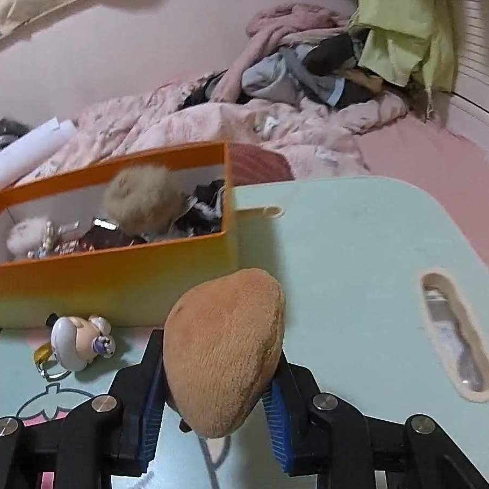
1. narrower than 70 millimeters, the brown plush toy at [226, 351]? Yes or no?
yes
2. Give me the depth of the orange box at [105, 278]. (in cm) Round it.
18 centimeters
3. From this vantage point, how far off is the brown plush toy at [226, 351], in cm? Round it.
9 centimeters
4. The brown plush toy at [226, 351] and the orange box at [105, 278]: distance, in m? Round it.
0.11 meters
